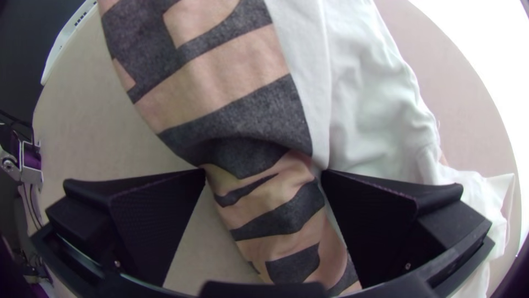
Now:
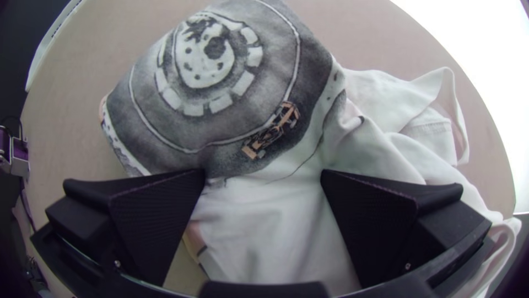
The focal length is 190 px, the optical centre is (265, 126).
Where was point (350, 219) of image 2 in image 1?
on the gripper
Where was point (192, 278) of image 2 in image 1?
out of view
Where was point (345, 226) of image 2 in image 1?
on the gripper
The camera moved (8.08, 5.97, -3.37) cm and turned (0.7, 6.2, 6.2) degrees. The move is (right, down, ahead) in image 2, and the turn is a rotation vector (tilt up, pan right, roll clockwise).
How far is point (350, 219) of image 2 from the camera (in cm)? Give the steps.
Same point in image 1: it moves with the camera, so can't triangulate
Depth: about 7.1 cm
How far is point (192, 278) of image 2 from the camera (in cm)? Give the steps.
Same point in image 1: out of view, so can't triangulate
Depth: about 11.1 cm
